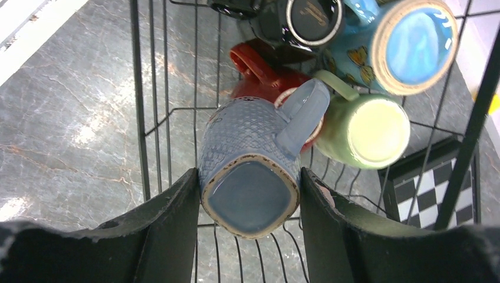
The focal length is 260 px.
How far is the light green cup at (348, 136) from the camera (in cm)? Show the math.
Real size: about 8.0 cm
Endpoints: (339, 161), (367, 93)
Size in pixels = sqrt((367 - 339)^2 + (161 - 93)^2) = 74 px
Distance = focal length * real size / size in pixels = 260 * 8.0 / 74 = 28.1 cm
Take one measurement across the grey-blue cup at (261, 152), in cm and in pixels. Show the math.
Real size: about 5.3 cm
Endpoints: (204, 135), (299, 164)
Size in pixels = sqrt((299 - 204)^2 + (164 - 135)^2) = 99 px
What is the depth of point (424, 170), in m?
0.399
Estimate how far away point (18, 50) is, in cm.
27.8
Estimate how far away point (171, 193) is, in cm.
10.2
